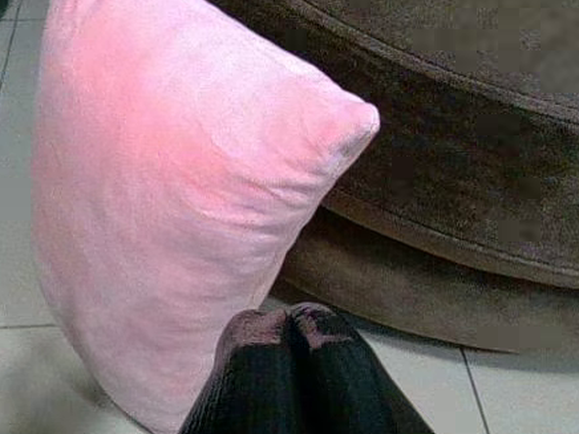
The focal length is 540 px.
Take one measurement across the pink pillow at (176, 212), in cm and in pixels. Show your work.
Physical span ≈ 19.8 cm
Opposite edges: (37, 120), (274, 277)
Span in the image = √((274 - 37)² + (277 - 120)²) = 284 px
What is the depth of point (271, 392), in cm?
6.6
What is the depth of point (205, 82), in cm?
28.5
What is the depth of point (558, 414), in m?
0.593
